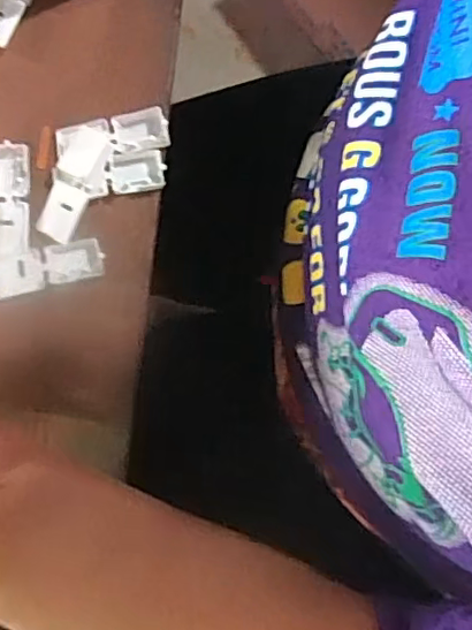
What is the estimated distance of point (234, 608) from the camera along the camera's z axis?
276mm

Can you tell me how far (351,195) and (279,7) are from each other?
2.899 feet

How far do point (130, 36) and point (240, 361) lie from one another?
31.7 cm

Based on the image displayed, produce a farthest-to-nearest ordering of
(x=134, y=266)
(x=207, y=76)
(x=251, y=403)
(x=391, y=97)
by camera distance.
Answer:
(x=207, y=76) > (x=251, y=403) > (x=134, y=266) > (x=391, y=97)

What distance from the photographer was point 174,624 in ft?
0.87

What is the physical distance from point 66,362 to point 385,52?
0.674ft

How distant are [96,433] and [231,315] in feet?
0.90

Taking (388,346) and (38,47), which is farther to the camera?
(38,47)

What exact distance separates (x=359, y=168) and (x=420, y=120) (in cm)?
3.1

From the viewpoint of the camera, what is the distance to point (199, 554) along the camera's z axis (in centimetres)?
27.8

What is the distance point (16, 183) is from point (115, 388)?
0.357 feet

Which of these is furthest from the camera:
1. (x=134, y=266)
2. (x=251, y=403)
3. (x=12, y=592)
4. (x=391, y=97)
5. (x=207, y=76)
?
(x=207, y=76)

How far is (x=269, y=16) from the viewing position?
3.398ft

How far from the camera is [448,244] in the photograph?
24.2 centimetres

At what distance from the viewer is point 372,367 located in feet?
0.87

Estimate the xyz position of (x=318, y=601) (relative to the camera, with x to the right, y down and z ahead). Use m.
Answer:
(0.030, 0.110, 0.299)

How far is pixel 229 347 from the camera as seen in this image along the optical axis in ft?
1.87

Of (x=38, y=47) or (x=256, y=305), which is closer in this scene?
(x=38, y=47)

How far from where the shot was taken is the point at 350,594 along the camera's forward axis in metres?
0.32

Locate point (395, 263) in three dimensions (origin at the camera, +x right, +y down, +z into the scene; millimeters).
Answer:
(57, -21, 252)

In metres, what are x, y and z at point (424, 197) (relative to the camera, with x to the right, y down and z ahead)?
(0.070, -0.046, 0.253)

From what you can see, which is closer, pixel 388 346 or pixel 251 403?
pixel 388 346

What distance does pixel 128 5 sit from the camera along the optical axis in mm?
314
